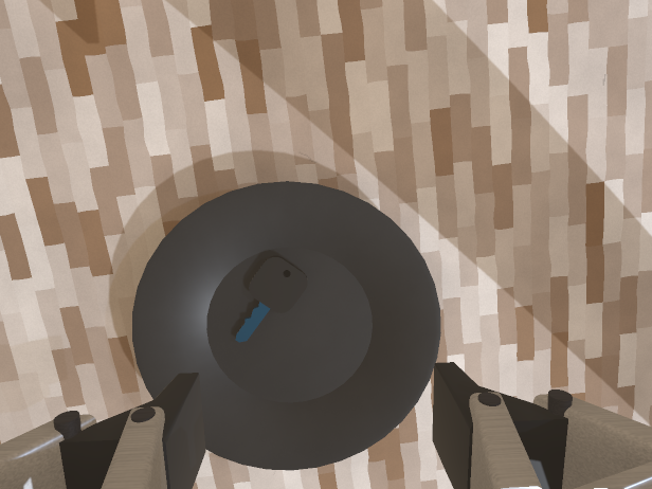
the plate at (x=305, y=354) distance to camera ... 23.8 cm
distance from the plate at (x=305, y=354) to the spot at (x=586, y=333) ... 16.4 cm
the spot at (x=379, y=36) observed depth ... 21.0 cm
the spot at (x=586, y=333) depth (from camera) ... 24.8 cm
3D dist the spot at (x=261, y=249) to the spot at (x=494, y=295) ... 13.2 cm
